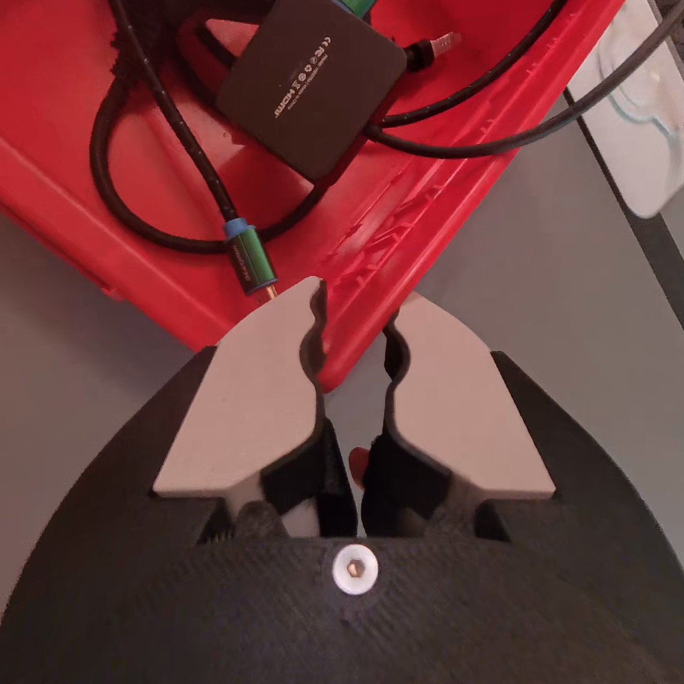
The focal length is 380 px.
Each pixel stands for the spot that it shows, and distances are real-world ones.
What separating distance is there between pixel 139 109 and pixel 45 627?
198mm

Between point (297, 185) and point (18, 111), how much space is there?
0.121m

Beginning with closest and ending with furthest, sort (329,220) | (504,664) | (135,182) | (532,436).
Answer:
(504,664) → (532,436) → (135,182) → (329,220)

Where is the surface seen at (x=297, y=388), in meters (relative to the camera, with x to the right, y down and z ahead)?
(-0.010, 0.010, 0.085)

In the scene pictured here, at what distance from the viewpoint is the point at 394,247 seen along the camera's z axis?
137mm

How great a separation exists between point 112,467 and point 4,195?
3.79 inches

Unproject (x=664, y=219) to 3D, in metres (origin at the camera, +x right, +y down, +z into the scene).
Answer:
(0.297, -0.114, 0.327)

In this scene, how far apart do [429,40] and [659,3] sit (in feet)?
7.503

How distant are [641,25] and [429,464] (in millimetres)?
478

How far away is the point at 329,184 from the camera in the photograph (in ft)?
0.494

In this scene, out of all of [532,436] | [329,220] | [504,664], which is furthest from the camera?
[329,220]

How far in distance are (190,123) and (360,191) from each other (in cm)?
9.3

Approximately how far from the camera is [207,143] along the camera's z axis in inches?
7.21

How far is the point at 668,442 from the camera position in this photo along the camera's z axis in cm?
31.8

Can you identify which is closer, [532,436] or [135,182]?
[532,436]

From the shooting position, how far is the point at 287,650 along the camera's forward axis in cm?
4.7

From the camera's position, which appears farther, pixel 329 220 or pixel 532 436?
pixel 329 220

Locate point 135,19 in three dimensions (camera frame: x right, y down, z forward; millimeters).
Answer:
(-88, -139, 154)

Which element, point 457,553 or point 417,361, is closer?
point 457,553

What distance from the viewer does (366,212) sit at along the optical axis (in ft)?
0.691

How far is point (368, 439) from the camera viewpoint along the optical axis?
21.9 centimetres

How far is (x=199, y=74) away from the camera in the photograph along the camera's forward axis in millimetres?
180

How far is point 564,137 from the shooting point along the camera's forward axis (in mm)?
283
